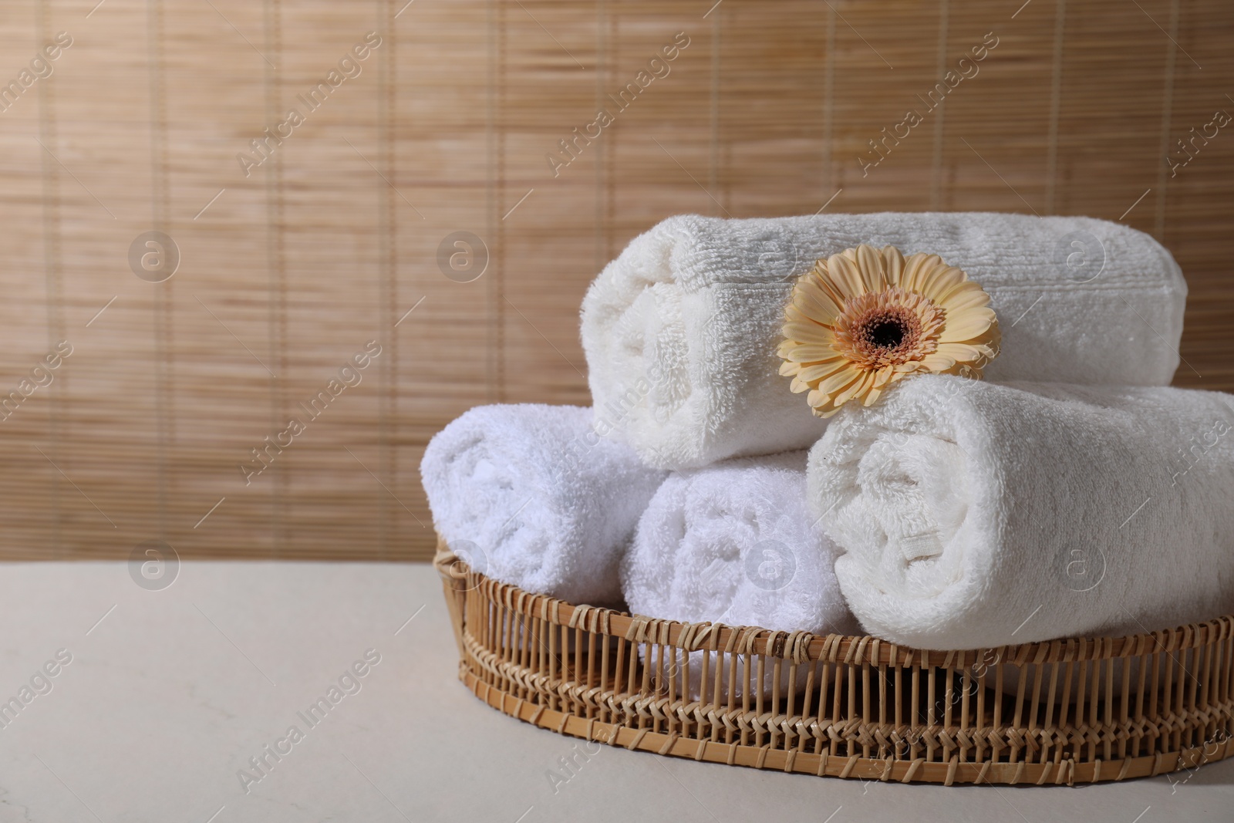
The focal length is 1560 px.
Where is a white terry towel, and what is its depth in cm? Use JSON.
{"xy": [746, 277], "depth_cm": 70.2}
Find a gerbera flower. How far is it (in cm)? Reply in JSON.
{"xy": [882, 326], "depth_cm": 68.8}
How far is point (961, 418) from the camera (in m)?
0.628
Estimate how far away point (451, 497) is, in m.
0.803
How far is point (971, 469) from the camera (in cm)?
62.1
